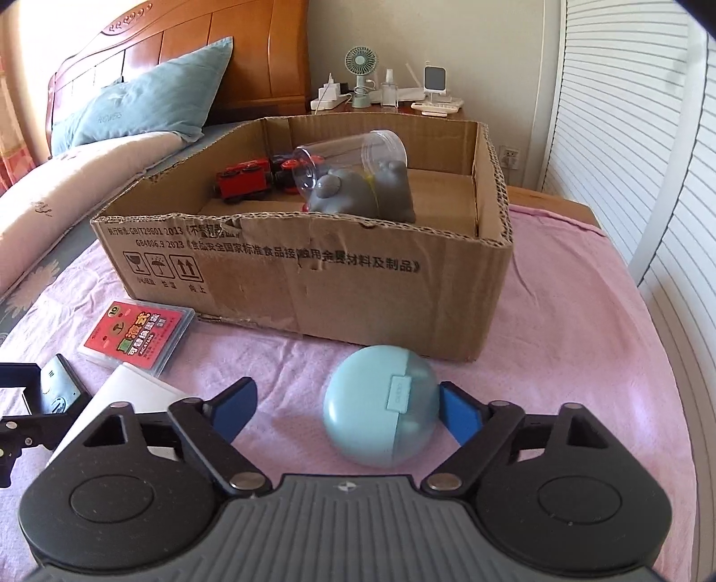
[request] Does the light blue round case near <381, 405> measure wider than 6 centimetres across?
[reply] no
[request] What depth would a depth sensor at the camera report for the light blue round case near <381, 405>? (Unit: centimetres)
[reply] About 11.1 centimetres from the camera.
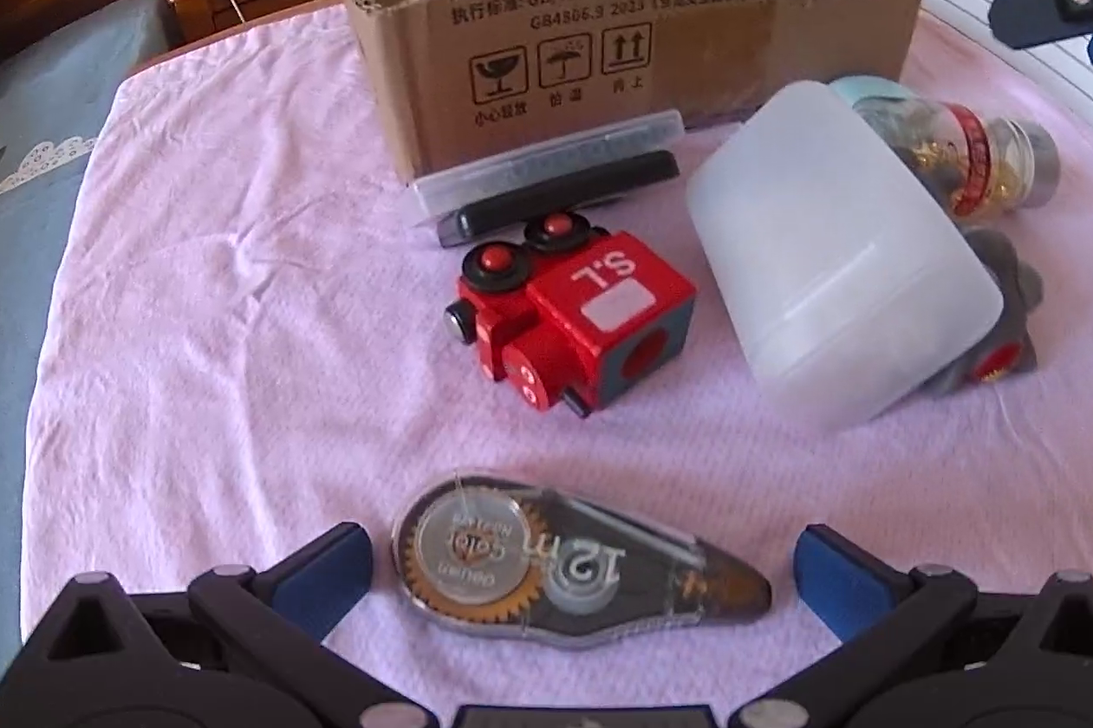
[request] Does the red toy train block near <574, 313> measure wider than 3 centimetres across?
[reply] yes
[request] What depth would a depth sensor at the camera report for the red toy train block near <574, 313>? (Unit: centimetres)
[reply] About 15.8 centimetres from the camera.
